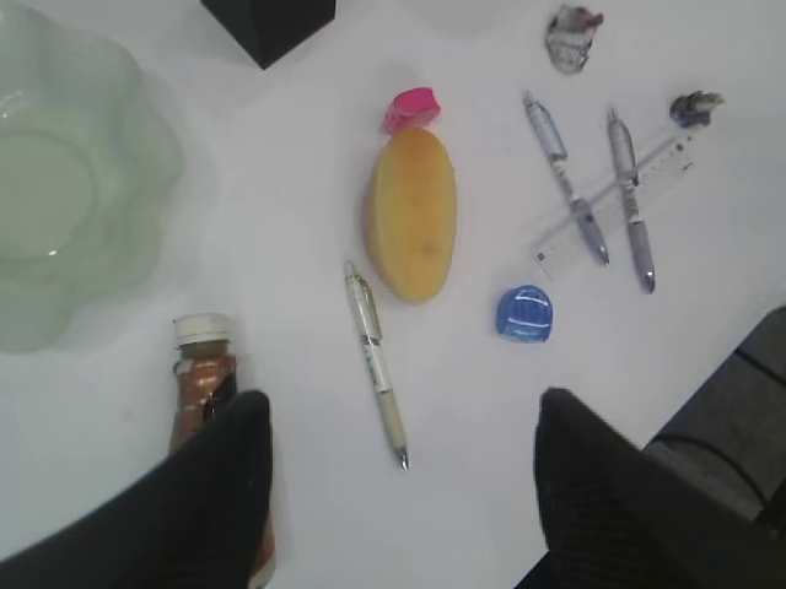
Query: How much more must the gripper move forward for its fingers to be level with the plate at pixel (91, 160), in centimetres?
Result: Estimated 31.3cm.
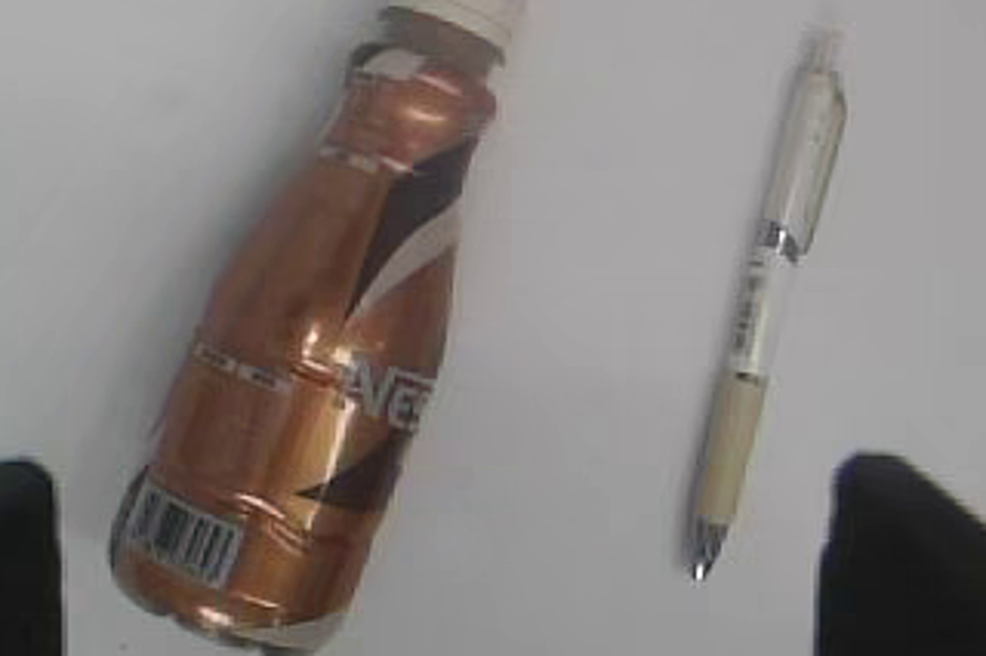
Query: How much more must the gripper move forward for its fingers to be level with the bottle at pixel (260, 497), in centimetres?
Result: Estimated 18.0cm.
